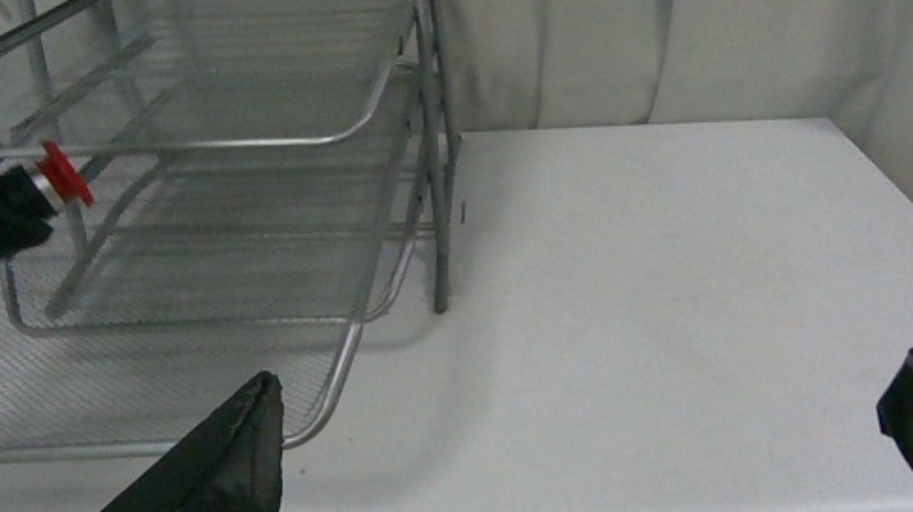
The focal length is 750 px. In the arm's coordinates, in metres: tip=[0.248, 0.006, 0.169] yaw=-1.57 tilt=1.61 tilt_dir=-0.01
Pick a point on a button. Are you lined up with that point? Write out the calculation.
Button: pixel (68, 179)
Going straight down, the gripper lands: below the picture
Error right in the picture ≈ -0.216 m
Error up in the picture ≈ 0.245 m
Picture right, in the arm's axes = (cos(yaw), sin(yaw)) = (cos(-1.57), sin(-1.57)) = (0.001, -1.000)
Picture up, in the arm's axes = (-sin(yaw), cos(yaw)) = (1.000, 0.001)
Move = error right * picture right + error up * picture up = -0.216 * (0.001, -1.000) + 0.245 * (1.000, 0.001) = (0.245, 0.216) m
New position = tip + move = (0.248, 0.006) + (0.245, 0.216) = (0.493, 0.222) m
Length of the move = sqrt(0.245^2 + 0.216^2) = 0.327 m
Lined up (within 0.02 m)? 0.327 >= 0.02, so no
